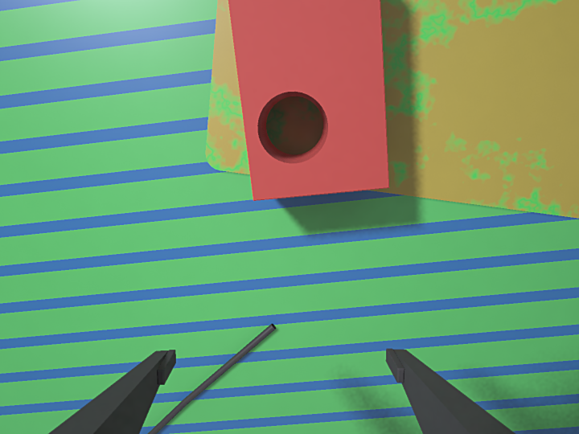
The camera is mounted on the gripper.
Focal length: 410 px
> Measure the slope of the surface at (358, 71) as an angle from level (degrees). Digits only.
0
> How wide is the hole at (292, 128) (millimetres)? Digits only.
34
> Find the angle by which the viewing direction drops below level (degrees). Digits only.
76
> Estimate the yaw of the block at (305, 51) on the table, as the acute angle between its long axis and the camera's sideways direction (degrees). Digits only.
84
